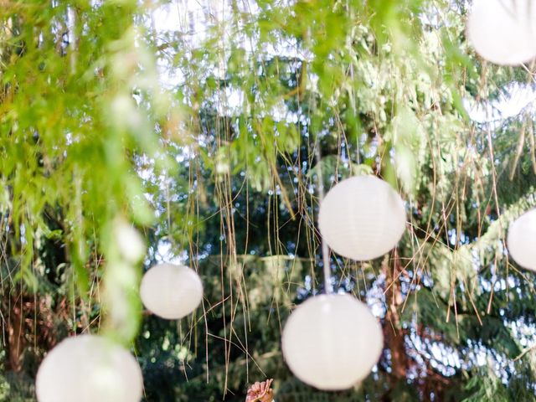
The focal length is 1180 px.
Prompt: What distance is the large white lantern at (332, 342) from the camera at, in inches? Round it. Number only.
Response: 137

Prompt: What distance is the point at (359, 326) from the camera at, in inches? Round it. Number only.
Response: 137

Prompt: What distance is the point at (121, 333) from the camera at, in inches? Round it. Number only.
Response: 111

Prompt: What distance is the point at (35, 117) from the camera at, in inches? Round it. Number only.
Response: 150

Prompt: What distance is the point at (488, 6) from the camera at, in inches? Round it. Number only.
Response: 165

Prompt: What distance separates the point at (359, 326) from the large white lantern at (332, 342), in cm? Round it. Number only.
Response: 9

